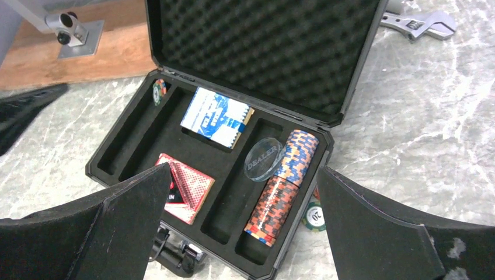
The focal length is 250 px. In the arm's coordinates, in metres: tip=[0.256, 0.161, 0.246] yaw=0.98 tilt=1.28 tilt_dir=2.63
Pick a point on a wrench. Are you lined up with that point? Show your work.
Wrench: at (435, 24)
Going straight down, the gripper lands at: (282, 208)
Offset right in the image ≈ 0.253 m
Offset up in the image ≈ 0.287 m
Image right, in the arm's axes = (cos(yaw), sin(yaw)) = (cos(0.98), sin(0.98)) = (0.557, 0.830)
Image up, in the arm's axes = (-sin(yaw), cos(yaw)) = (-0.830, 0.557)
Move = offset right · image right + offset up · image up = 0.253 · (0.557, 0.830) + 0.287 · (-0.830, 0.557) = (-0.097, 0.370) m
Target = tip + move = (0.256, 0.161) + (-0.097, 0.370) = (0.159, 0.531) m
Length of the move = √((-0.097)² + 0.370²) = 0.383 m
Lined up (within 0.02 m)? 0.383 ≥ 0.02, so no
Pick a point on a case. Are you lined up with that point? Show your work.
Case: at (274, 52)
Going straight down, the gripper lands at: (282, 208)
Offset right in the image ≈ 0.002 m
Offset up in the image ≈ 0.204 m
Image right, in the arm's axes = (cos(yaw), sin(yaw)) = (cos(0.98), sin(0.98)) = (0.557, 0.830)
Image up, in the arm's axes = (-sin(yaw), cos(yaw)) = (-0.830, 0.557)
Move = offset right · image right + offset up · image up = 0.002 · (0.557, 0.830) + 0.204 · (-0.830, 0.557) = (-0.168, 0.115) m
Target = tip + move = (0.256, 0.161) + (-0.168, 0.115) = (0.088, 0.276) m
Length of the move = √((-0.168)² + 0.115²) = 0.204 m
Lined up (within 0.02 m)? 0.204 ≥ 0.02, so no
